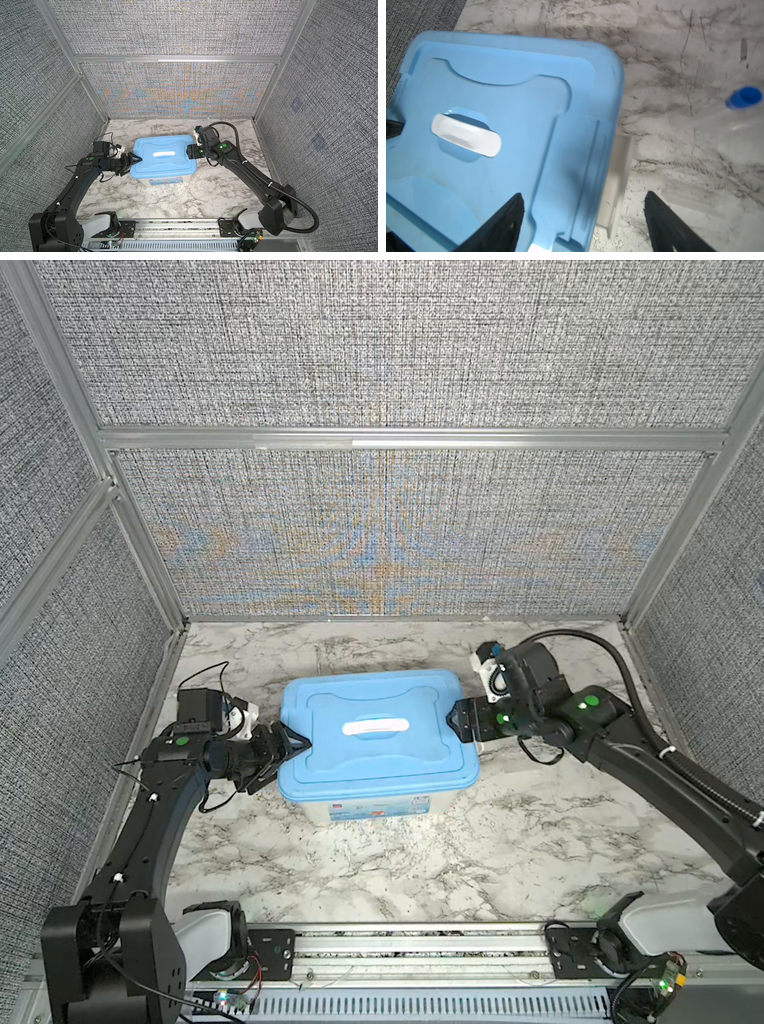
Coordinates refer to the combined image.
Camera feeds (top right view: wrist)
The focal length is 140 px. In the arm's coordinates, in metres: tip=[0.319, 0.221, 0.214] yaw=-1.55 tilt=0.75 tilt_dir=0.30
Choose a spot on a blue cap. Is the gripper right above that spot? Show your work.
Blue cap: at (743, 97)
Going straight down, the gripper lands at: (586, 193)
Gap right in the picture ≈ 0.130 m
Gap up in the picture ≈ 0.071 m
Picture right, in the arm's axes = (cos(yaw), sin(yaw)) = (cos(-1.55), sin(-1.55)) = (0.021, -1.000)
Picture up, in the arm's axes = (-sin(yaw), cos(yaw)) = (1.000, 0.021)
Move = gap right × picture right + gap up × picture up = 0.130 × (0.021, -1.000) + 0.071 × (1.000, 0.021) = (0.074, -0.129) m
Target = tip + move = (0.319, 0.221) + (0.074, -0.129) = (0.393, 0.092) m
Distance to move = √(0.074² + (-0.129)²) = 0.149 m
Lined up (within 0.02 m)? 0.149 ≥ 0.02, so no
